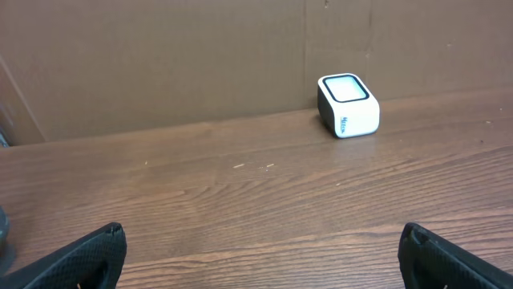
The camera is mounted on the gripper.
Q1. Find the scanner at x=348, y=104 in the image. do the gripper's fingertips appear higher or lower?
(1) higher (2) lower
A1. 2

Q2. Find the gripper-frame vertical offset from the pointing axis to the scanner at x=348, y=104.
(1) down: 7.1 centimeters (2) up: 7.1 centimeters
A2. 1

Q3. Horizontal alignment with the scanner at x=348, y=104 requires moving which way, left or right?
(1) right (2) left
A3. 1

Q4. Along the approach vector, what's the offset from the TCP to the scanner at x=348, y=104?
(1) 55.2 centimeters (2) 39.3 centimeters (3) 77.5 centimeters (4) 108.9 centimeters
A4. 2

